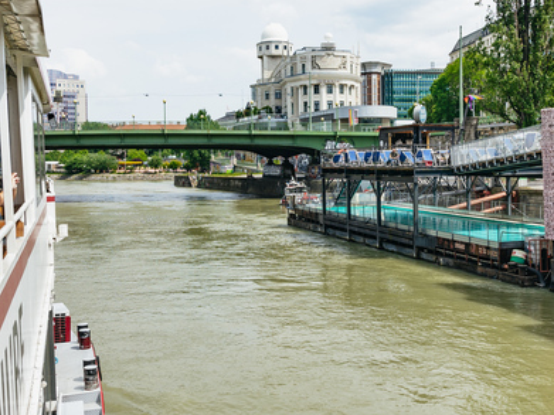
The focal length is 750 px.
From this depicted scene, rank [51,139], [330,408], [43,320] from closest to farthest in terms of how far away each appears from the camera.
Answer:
[43,320], [330,408], [51,139]

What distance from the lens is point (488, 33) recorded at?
108 feet

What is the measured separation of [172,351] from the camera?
1521 centimetres

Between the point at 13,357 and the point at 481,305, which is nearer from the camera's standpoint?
the point at 13,357

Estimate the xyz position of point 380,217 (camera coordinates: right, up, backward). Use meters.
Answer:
(4.26, -0.40, -30.50)

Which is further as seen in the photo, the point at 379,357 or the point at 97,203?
the point at 97,203

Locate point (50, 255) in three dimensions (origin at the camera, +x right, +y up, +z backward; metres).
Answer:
(-3.49, -0.74, -11.78)

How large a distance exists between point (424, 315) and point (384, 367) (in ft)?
14.6

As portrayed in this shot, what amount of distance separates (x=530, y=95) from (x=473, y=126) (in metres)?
21.1

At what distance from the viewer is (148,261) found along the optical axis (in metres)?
27.3

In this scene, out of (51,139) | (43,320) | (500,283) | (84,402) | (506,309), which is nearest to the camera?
(43,320)

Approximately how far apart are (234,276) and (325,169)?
15.3m

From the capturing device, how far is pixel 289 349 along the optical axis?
15134mm

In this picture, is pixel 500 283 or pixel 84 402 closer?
pixel 84 402

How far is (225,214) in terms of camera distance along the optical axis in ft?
156

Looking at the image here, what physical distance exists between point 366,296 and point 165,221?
24705 millimetres

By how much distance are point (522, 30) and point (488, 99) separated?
7001 mm

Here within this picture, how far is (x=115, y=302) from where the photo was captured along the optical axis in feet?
65.5

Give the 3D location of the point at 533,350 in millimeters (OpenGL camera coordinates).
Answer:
(5030, -2804, -14471)

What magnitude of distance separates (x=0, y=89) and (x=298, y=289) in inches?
671

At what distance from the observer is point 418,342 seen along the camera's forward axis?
50.6 ft

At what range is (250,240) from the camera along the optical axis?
112 feet

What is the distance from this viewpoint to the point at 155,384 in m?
13.3
